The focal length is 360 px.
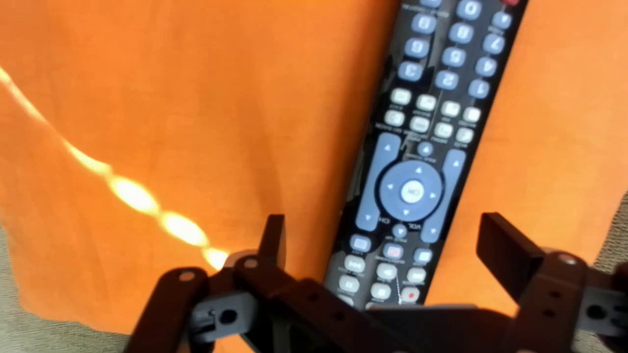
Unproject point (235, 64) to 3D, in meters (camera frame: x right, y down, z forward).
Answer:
(-0.033, -0.046, 0.144)

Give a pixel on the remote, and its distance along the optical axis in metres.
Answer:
(419,161), 0.142 metres

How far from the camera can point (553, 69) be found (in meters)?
0.155

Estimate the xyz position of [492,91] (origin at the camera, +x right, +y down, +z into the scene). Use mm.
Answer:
(69, -35, 142)

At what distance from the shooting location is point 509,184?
0.169 m

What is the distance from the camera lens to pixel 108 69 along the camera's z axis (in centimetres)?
14.7

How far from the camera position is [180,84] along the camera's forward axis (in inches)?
5.76

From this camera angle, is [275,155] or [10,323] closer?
[275,155]

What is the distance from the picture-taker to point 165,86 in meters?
0.147

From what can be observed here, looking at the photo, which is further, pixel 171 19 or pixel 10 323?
pixel 10 323

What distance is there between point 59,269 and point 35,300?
0.089m

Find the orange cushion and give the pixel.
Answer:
(220,98)

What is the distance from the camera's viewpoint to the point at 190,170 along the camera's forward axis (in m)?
0.157

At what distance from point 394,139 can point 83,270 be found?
6.77 inches

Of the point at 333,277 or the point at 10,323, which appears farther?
the point at 10,323

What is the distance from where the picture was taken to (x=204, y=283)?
0.349 feet

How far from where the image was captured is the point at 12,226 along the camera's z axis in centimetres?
20.6

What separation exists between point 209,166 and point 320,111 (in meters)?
0.053

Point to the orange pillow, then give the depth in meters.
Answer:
(196,98), 0.148 meters

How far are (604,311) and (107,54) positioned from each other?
0.653ft
